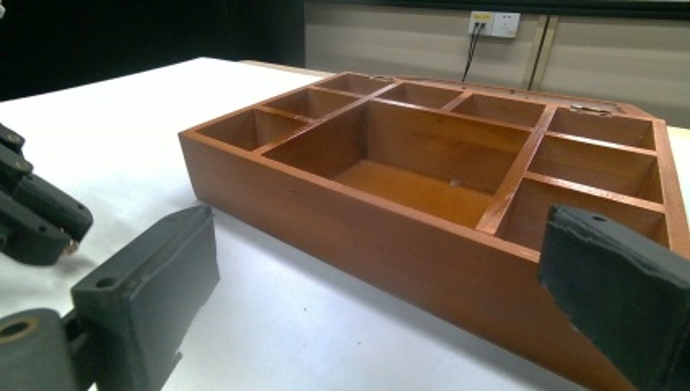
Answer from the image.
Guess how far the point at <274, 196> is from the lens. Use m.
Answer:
0.195m
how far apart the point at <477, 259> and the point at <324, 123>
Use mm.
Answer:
143mm
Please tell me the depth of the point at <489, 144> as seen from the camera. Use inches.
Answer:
9.4in
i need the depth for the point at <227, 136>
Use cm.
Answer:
25.2cm
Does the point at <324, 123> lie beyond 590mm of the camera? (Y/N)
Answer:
N
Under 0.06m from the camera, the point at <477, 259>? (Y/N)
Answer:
N
